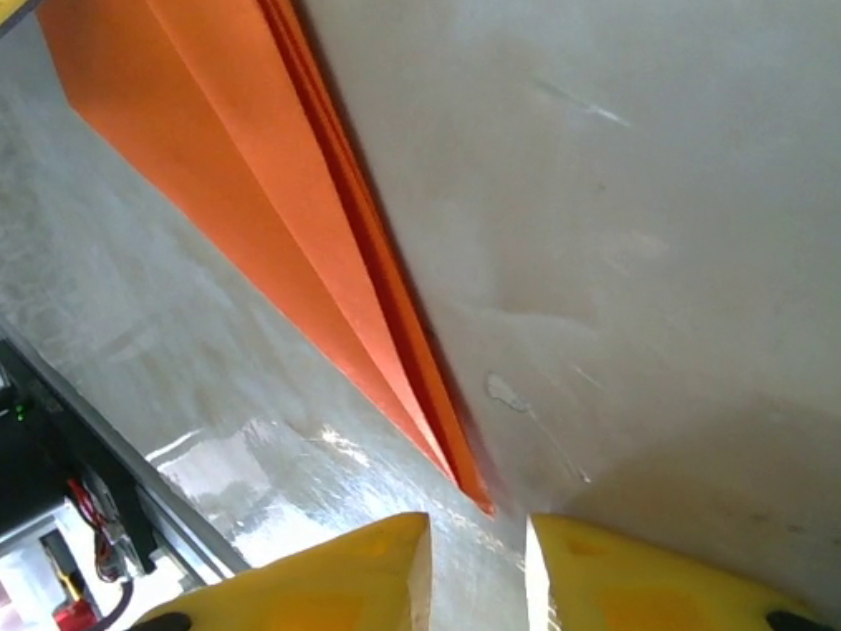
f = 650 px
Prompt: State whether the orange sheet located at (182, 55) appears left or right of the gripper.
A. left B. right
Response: A

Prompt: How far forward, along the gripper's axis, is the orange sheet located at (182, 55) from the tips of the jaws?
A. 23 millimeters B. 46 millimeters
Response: B

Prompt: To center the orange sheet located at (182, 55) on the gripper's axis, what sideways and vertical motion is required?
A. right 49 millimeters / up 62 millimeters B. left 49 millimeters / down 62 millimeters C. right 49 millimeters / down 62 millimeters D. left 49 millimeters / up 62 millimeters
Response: D

